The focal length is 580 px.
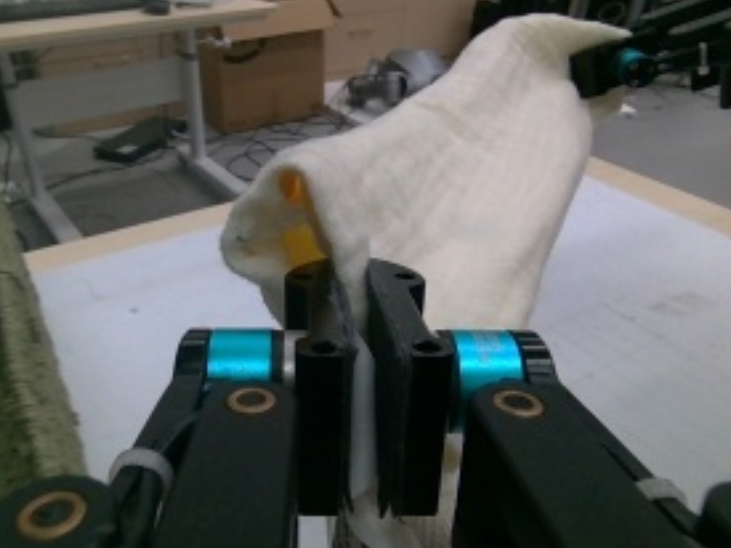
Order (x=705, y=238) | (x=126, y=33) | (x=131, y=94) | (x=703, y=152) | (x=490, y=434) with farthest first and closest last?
(x=703, y=152) > (x=131, y=94) > (x=126, y=33) > (x=705, y=238) > (x=490, y=434)

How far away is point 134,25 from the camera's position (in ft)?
4.522

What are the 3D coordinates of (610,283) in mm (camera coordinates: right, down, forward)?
(198, 8, 501)

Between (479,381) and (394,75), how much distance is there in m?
2.725

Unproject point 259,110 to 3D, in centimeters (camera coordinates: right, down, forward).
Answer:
(-48.4, -73.9, 256.7)

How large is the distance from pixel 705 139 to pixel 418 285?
3.110 meters

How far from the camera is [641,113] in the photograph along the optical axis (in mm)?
3056

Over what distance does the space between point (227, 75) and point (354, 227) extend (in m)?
2.487

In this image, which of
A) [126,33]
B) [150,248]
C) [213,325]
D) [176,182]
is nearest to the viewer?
[213,325]

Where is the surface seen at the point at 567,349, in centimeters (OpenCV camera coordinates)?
(13.9, 5.3, 42.4)

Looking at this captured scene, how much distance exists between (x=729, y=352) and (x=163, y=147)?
225.1 centimetres

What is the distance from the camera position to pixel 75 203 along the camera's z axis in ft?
6.190

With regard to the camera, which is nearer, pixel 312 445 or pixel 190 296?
pixel 312 445

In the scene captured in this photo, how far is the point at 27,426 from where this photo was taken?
184 mm

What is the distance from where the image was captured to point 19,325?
22.7cm

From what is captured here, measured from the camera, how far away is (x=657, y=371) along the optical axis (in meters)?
0.412

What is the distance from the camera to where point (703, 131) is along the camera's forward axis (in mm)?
2861

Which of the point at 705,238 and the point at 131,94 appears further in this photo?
the point at 131,94

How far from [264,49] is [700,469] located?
2425 millimetres

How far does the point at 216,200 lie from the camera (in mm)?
1947

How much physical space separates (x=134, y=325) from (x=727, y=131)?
313.7 centimetres

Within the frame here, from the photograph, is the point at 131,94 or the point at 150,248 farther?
the point at 131,94

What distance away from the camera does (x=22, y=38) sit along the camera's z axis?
48.12 inches
